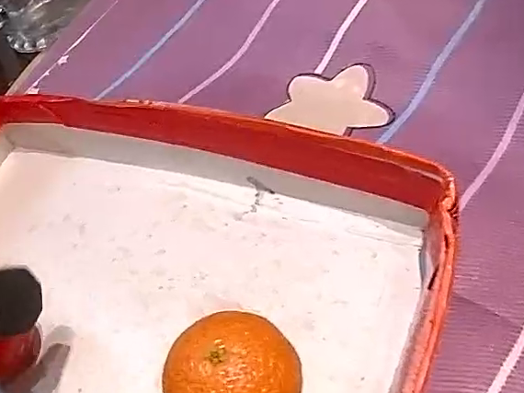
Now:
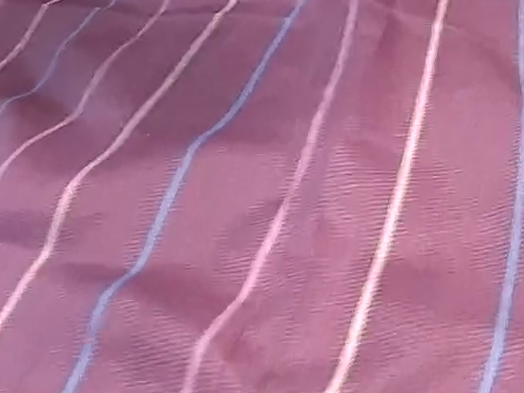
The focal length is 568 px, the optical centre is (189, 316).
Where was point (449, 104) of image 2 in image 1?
out of view
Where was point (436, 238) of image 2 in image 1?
out of view
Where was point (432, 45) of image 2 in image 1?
out of view
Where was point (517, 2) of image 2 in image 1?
out of view
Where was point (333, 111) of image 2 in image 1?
out of view
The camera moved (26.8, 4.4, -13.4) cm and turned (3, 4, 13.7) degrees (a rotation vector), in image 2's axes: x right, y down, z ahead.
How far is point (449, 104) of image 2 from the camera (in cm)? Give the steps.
In image 1: out of view, so can't triangulate
Estimated depth ≈ 19.9 cm
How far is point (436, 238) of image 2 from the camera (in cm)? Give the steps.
In image 1: out of view, so can't triangulate
Estimated depth ≈ 17.5 cm
